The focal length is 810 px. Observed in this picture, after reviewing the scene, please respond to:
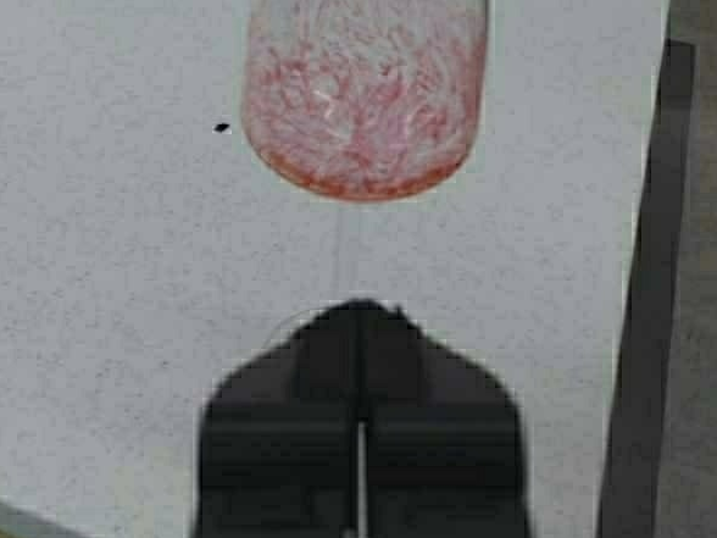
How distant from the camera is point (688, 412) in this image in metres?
1.312

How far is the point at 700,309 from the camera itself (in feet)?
4.839

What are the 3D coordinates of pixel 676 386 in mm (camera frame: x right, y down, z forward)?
(533, 197, 1351)

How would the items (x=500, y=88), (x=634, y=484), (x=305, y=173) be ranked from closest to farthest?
(x=305, y=173) < (x=500, y=88) < (x=634, y=484)

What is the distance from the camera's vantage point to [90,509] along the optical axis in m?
0.304

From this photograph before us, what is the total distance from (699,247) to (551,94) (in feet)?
3.941

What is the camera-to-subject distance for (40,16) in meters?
0.561

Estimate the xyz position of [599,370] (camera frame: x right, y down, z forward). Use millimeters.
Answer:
(108, 46, 363)

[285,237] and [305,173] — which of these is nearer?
[305,173]

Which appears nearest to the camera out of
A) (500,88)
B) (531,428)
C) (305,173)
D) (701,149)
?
(305,173)

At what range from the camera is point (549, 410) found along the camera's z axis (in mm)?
345

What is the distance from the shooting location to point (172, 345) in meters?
0.361

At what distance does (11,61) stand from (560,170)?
346 mm

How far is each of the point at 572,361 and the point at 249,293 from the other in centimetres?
15.3

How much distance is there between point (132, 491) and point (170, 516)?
0.019m

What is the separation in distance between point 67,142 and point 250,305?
6.54 inches

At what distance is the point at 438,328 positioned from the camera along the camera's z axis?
0.376 meters

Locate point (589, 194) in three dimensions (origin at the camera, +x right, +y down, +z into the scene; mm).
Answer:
(129, -42, 453)

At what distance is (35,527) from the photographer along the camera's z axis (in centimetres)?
31.0

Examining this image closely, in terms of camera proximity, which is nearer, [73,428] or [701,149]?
[73,428]

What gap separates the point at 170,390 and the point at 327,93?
165 millimetres

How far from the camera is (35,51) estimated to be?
1.735 ft

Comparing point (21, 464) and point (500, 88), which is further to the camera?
point (500, 88)
